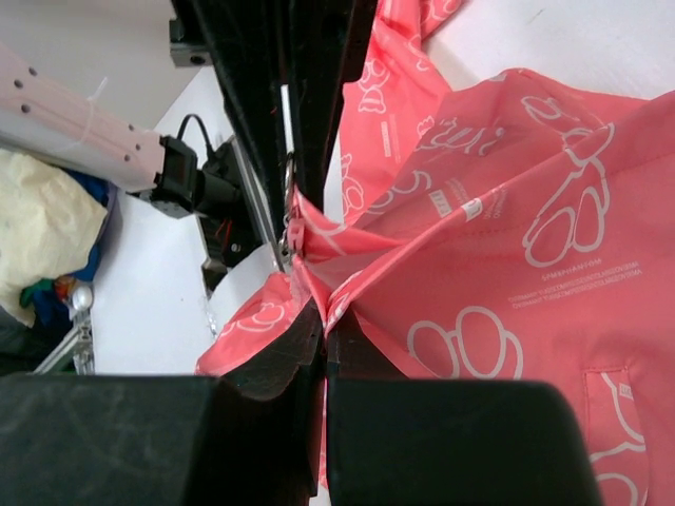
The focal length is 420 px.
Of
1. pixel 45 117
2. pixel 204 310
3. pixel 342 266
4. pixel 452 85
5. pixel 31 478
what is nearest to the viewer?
pixel 31 478

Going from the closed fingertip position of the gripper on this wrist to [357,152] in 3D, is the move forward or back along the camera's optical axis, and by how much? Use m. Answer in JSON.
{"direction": "forward", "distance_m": 0.292}

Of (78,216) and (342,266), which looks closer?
(342,266)

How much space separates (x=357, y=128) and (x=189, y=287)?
377 mm

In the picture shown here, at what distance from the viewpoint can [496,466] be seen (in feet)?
0.10

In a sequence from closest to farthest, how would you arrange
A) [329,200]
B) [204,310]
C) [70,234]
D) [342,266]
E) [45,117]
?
[342,266], [45,117], [329,200], [204,310], [70,234]

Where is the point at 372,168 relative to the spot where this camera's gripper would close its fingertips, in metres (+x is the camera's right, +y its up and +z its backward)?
(0.033, 0.104, -0.282)

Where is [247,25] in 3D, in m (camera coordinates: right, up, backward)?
(-0.028, 0.064, -0.116)

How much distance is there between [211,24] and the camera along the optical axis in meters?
0.12

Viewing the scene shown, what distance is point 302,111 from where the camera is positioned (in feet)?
0.43

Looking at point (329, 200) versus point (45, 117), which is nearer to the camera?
point (45, 117)

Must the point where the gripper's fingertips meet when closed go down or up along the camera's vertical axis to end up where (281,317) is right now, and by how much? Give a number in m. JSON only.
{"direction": "down", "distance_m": 0.037}

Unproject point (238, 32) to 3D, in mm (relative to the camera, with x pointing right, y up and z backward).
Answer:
(-31, 62, -117)

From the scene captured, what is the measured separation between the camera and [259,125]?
13.2cm

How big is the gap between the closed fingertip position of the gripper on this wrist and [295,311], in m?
0.20

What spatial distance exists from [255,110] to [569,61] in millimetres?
346

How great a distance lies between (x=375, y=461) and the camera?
30 millimetres

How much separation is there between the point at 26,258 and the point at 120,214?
0.18 meters

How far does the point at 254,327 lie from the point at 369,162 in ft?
0.68

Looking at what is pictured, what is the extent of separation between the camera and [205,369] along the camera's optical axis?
1.203 ft

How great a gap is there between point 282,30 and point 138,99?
2.469 feet

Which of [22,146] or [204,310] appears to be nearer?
[22,146]

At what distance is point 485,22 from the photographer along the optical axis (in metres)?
0.42

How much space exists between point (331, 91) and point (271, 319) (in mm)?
243

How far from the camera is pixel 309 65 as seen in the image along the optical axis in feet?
0.41

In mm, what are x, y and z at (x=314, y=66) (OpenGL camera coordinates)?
(-10, 56, -125)

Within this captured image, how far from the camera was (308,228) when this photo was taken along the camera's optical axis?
14.7 centimetres
